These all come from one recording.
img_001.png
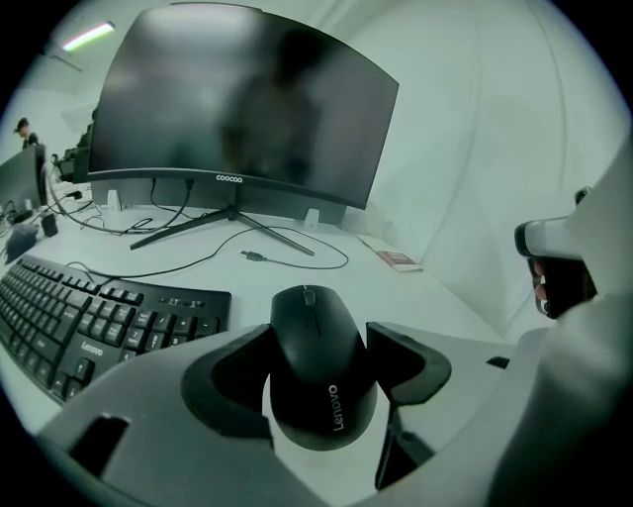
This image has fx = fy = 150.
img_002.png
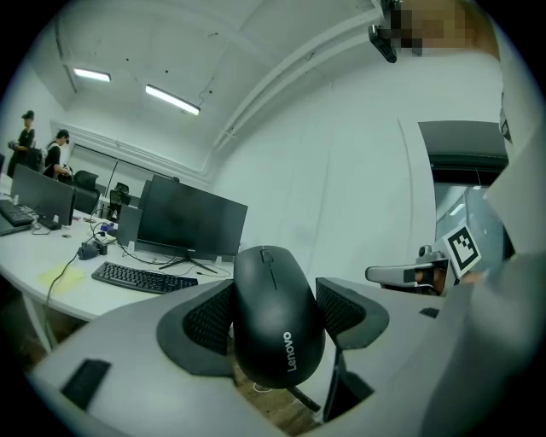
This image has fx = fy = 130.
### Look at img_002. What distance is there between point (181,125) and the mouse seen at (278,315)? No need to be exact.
roughly 385 cm

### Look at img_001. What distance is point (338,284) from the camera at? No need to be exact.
Maybe 24 cm.

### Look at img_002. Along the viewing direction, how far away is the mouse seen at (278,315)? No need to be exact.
Its depth is about 7 cm.

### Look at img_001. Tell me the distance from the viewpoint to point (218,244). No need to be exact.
About 23 cm from the camera.

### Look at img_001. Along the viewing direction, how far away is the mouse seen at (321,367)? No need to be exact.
8 cm or so.

